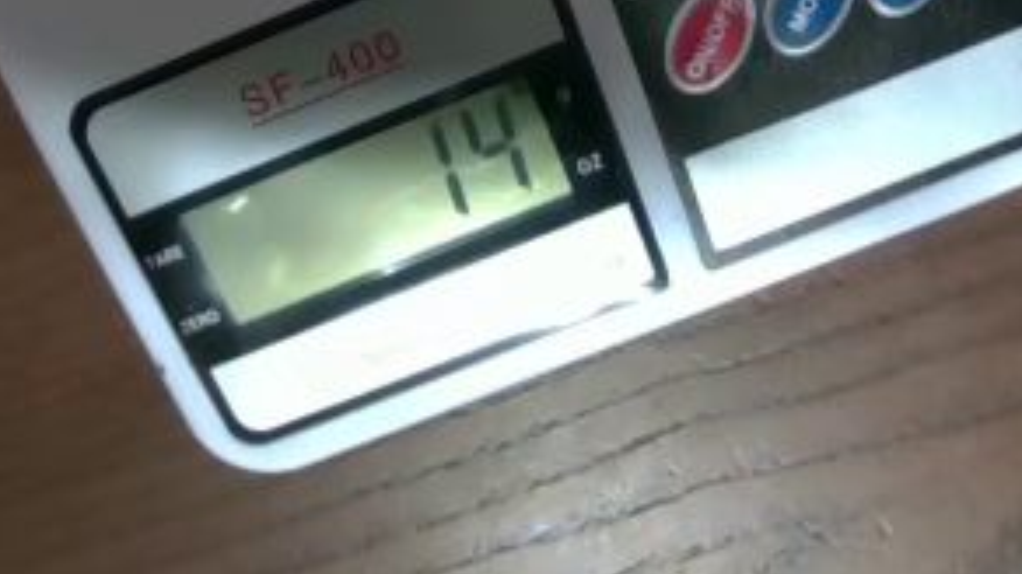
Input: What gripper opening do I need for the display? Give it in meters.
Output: 0.02
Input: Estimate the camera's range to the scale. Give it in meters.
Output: 0.15
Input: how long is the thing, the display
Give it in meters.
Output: 0.05
